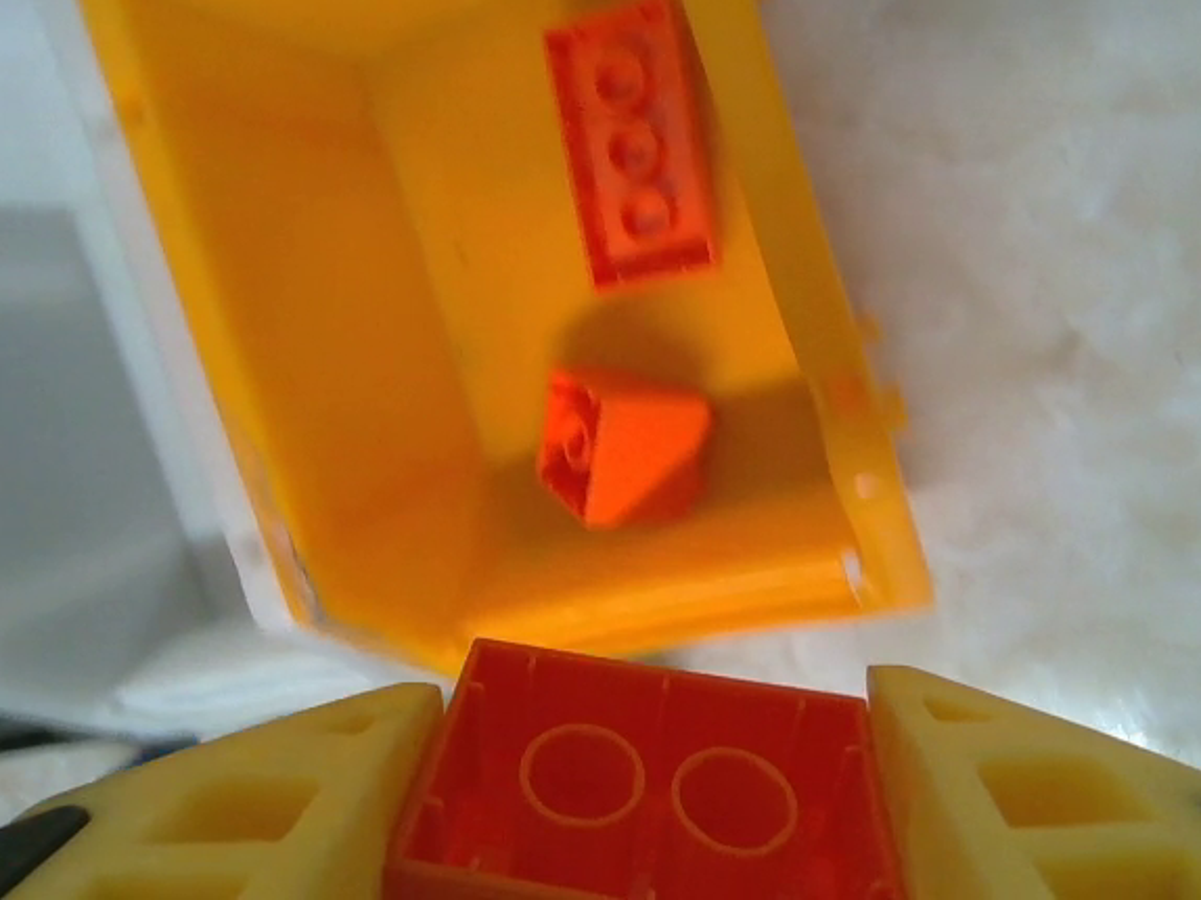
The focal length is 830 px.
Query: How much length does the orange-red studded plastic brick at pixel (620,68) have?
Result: Maybe 6.1 cm.
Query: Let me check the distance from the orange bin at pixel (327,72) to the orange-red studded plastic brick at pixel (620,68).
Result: The distance is about 7.6 cm.
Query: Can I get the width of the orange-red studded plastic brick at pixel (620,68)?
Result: Maybe 3.1 cm.
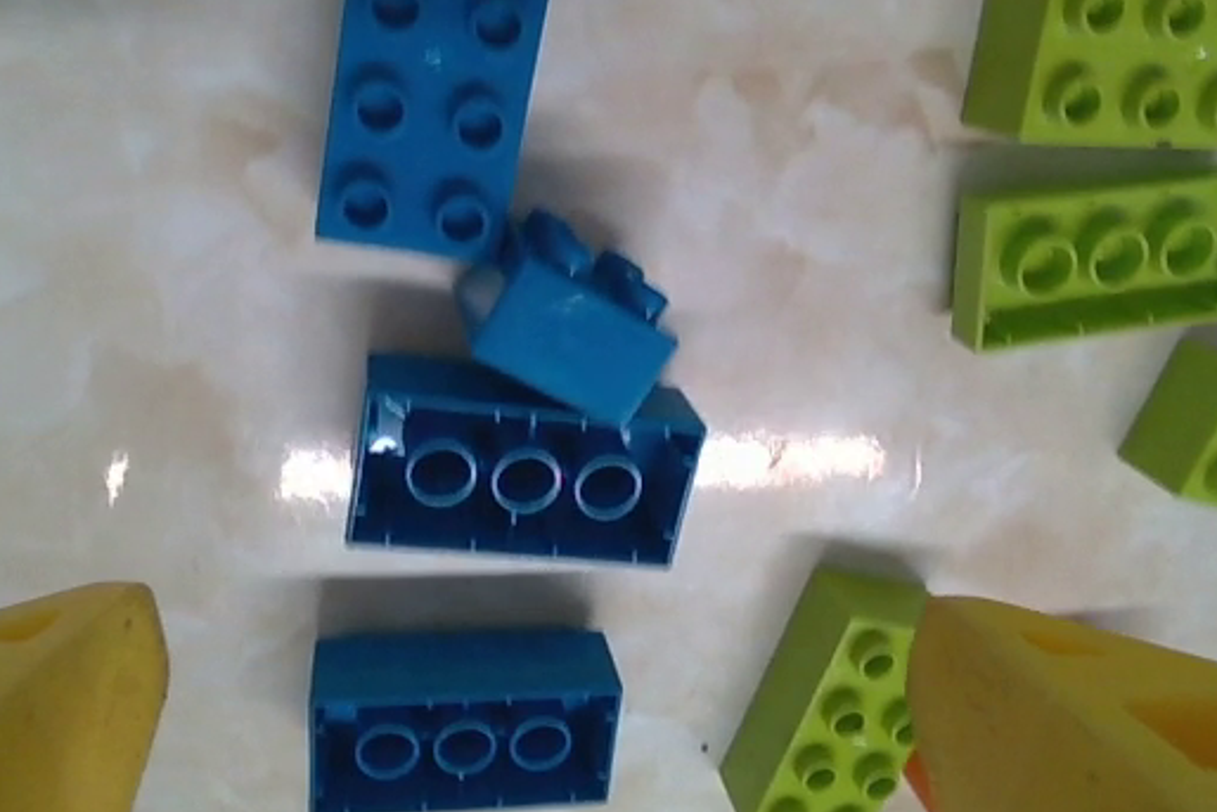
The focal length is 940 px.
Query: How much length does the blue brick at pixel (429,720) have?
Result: Maybe 6.3 cm.
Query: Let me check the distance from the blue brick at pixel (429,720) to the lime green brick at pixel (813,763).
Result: The distance is about 8.8 cm.
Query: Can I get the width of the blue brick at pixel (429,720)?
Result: Maybe 3.6 cm.
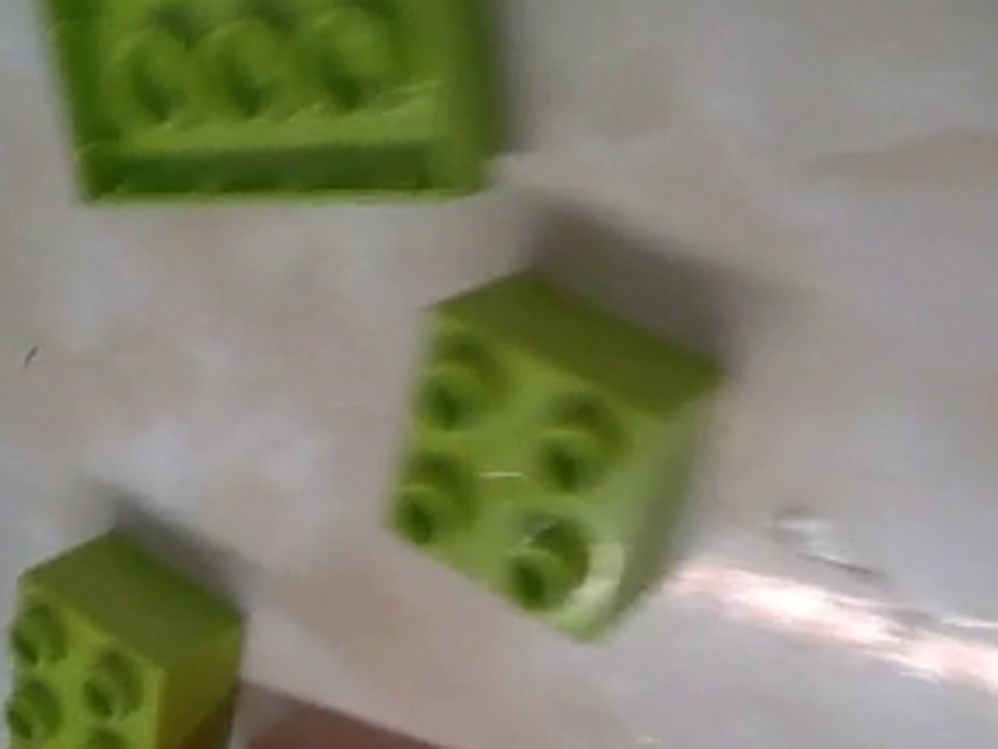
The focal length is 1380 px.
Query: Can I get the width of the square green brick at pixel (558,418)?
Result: Maybe 3.4 cm.
